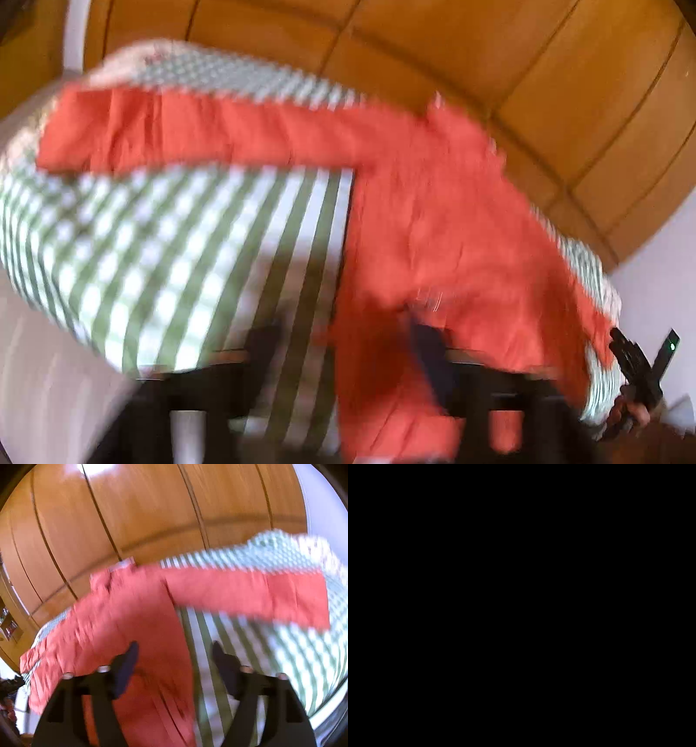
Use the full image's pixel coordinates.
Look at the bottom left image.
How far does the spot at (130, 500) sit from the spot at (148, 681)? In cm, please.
65.7
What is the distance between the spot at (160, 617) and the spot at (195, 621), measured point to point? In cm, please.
6.9
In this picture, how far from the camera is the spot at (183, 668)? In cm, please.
18.3
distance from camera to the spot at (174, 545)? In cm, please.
58.3
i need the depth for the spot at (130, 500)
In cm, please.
42.4
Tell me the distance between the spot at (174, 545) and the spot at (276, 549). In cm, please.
45.9
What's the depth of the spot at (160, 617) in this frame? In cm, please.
26.8
